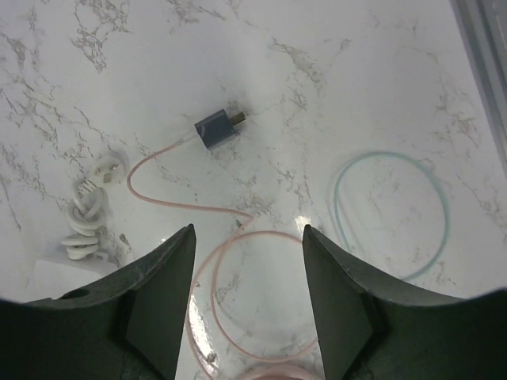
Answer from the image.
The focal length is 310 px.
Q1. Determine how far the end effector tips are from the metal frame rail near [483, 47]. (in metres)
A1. 0.346 m

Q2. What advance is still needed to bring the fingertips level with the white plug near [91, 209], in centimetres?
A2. 12.5 cm

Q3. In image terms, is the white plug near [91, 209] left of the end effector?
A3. yes

